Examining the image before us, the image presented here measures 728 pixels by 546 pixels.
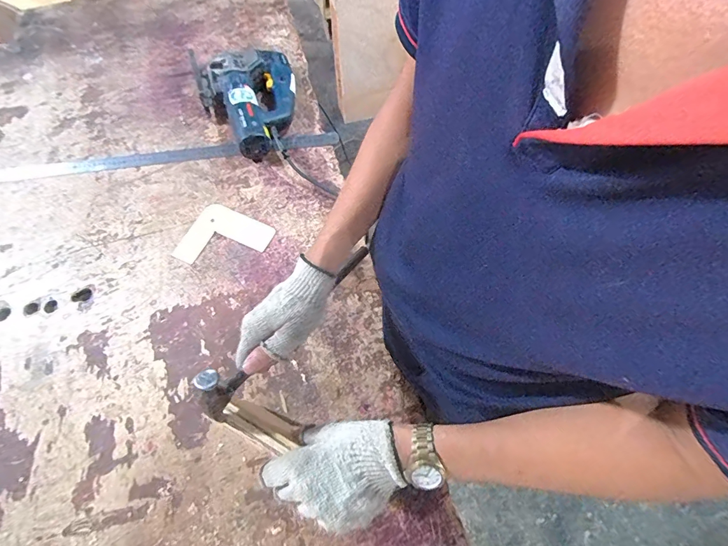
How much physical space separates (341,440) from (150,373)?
1.233 feet

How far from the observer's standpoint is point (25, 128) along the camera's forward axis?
78.4 centimetres

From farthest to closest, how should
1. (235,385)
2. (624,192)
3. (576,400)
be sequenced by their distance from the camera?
(235,385)
(576,400)
(624,192)

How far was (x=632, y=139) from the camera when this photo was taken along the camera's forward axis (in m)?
0.14

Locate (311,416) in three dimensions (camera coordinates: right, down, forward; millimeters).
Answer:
(-77, 212, 561)

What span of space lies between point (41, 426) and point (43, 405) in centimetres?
3.0

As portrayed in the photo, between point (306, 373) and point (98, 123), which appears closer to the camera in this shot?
point (306, 373)

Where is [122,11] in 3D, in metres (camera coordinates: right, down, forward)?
(-0.567, -0.615, 0.893)

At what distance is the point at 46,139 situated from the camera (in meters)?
0.75

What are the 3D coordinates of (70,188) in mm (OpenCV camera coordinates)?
(-541, -156, 702)

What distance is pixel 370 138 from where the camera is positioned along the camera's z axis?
43.6 cm

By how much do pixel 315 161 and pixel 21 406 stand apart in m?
0.61

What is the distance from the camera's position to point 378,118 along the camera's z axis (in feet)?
1.41

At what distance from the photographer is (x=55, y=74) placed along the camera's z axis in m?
0.88

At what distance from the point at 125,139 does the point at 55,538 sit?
652mm

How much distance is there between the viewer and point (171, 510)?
512 millimetres

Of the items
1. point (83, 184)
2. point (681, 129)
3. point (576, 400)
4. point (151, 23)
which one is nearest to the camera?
point (681, 129)

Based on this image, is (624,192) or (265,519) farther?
(265,519)

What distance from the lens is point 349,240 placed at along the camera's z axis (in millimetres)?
437

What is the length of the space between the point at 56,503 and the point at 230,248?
0.43 meters

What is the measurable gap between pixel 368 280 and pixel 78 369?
0.47 metres

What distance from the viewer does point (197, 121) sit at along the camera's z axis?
77.4 cm
